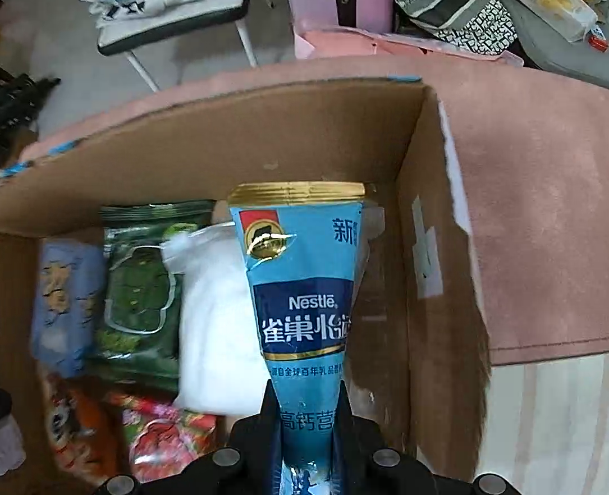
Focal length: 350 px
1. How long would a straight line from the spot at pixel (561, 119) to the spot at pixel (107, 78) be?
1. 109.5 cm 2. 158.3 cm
2
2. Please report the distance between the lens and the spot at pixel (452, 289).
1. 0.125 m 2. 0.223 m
1
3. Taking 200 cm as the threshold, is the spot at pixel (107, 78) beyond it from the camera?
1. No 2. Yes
1
